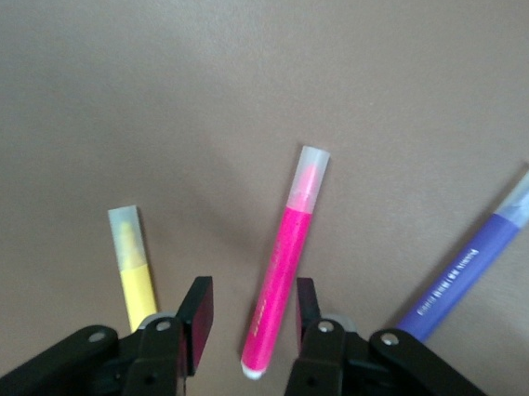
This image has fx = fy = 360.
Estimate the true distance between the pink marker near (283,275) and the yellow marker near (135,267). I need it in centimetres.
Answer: approximately 8.4cm
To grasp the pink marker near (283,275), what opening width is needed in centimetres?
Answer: approximately 1.6cm
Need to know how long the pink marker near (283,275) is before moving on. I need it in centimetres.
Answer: approximately 13.3cm
